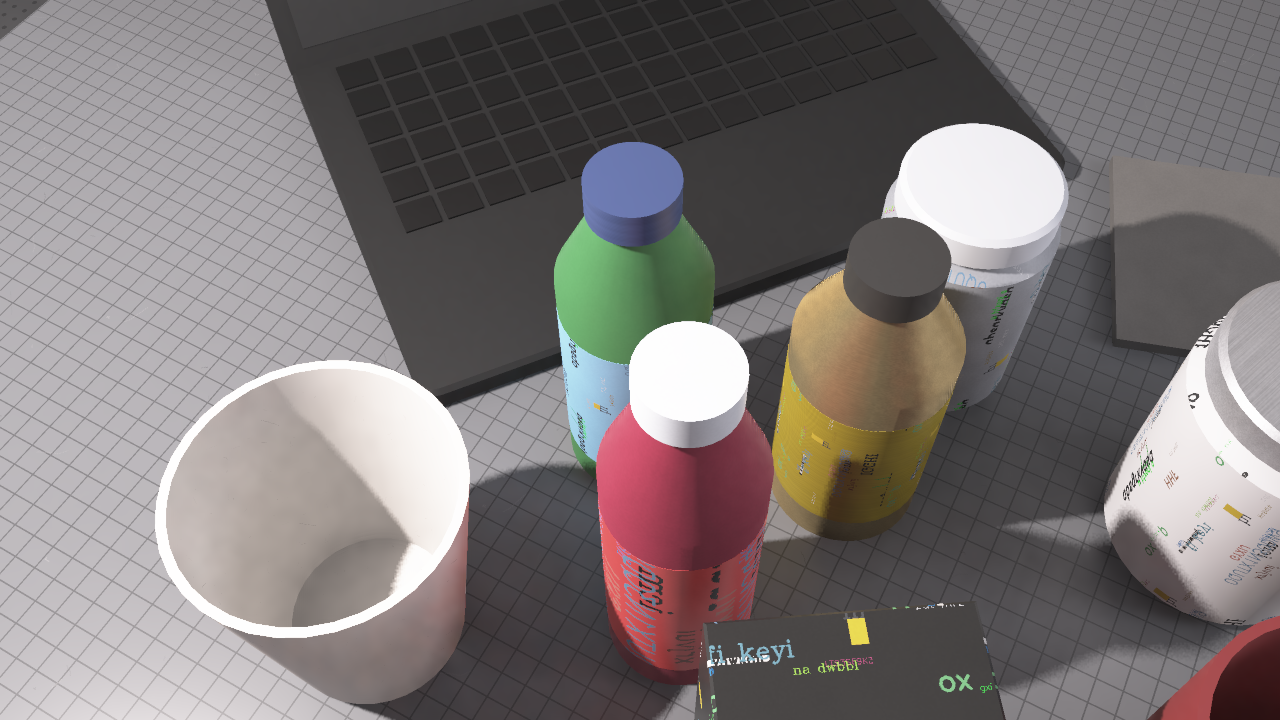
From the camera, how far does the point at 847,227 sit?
523 millimetres

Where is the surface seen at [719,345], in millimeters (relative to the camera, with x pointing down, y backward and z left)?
(-4, -309, -20)

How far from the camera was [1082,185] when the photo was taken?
55.1cm

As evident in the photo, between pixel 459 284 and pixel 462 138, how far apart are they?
3.25 inches

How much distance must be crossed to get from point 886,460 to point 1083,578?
10.1 centimetres

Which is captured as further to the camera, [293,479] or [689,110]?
[689,110]

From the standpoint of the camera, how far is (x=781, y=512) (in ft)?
1.511

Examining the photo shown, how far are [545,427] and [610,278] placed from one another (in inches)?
4.94

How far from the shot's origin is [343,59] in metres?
0.584

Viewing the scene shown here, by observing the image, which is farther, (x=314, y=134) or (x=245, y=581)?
(x=314, y=134)

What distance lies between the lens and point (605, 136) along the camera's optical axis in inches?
21.81

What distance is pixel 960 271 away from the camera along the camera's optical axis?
412 millimetres

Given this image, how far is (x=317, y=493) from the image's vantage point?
424mm

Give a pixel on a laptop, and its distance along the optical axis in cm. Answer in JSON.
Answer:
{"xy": [557, 83], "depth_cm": 57.3}

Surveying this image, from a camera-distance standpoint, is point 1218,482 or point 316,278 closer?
point 1218,482

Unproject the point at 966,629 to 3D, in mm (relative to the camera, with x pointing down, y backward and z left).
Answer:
(67, -305, -82)

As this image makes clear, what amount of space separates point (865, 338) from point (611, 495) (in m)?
0.093

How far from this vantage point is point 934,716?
0.960 ft
